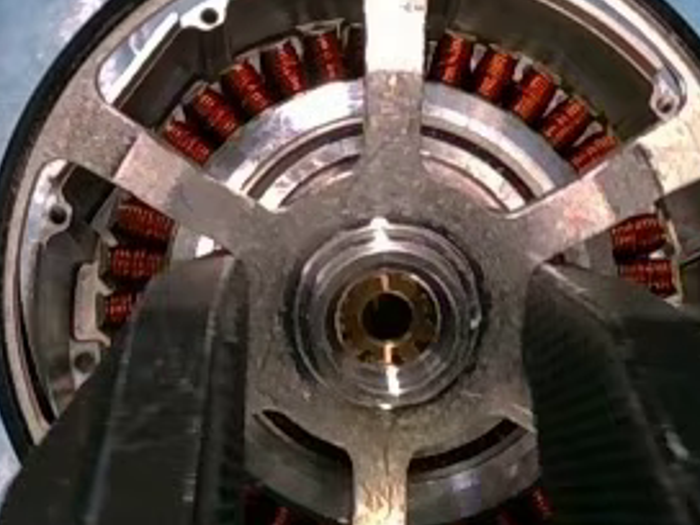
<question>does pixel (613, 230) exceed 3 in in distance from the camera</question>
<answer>yes</answer>
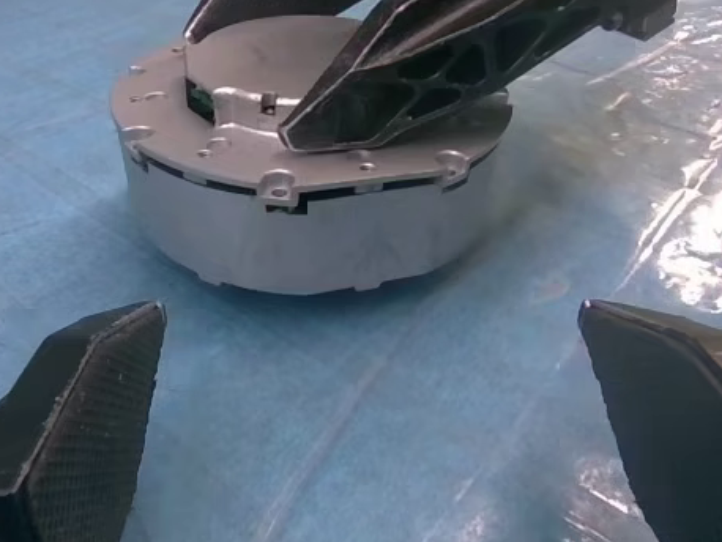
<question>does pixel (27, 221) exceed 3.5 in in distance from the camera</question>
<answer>yes</answer>
